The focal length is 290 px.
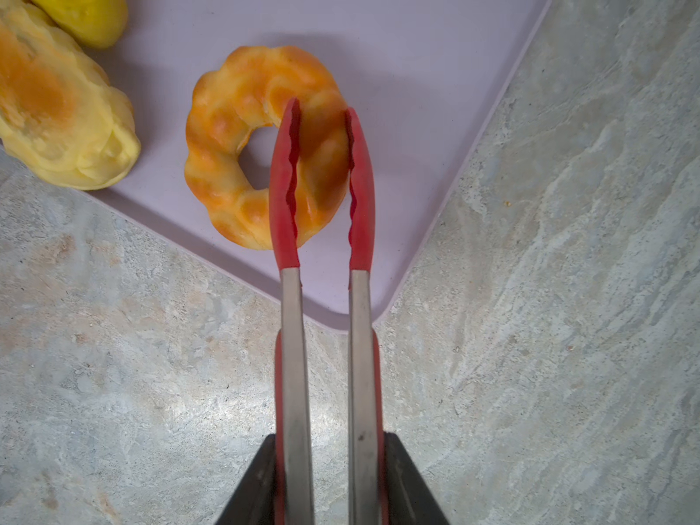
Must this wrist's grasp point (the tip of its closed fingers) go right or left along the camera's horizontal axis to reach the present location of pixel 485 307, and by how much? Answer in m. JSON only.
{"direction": "right", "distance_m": 0.105}

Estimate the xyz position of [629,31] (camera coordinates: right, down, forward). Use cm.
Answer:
(18.4, -14.2, 22.1)

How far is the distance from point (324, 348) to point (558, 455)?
196mm

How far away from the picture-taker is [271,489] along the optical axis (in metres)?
0.068

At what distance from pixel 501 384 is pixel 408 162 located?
166 mm

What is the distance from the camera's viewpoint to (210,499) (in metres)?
0.207

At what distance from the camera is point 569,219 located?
0.729 feet

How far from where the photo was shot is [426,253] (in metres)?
0.214

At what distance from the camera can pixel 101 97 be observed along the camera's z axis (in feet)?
0.515

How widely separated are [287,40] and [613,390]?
32.8 centimetres

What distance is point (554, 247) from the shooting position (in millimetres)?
222

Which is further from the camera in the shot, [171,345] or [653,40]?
[653,40]

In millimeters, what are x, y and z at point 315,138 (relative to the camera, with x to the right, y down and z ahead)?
(-18, -55, 145)

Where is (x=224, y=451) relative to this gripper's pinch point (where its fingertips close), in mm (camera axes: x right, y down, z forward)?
(-87, 76, 116)

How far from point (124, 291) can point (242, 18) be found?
0.617 feet

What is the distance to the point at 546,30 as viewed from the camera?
0.217 metres

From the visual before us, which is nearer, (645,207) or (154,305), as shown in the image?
(154,305)

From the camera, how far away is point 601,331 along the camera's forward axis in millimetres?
227

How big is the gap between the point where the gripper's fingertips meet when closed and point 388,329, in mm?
129

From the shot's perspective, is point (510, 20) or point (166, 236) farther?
point (510, 20)

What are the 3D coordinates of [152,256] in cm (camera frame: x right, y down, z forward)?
(-13.9, -0.4, 19.9)

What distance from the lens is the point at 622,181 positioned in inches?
8.84

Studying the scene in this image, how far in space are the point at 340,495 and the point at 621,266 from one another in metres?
0.259

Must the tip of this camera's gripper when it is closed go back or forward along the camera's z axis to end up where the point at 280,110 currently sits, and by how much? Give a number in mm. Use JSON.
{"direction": "forward", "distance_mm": 64}

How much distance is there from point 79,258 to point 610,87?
1.251ft
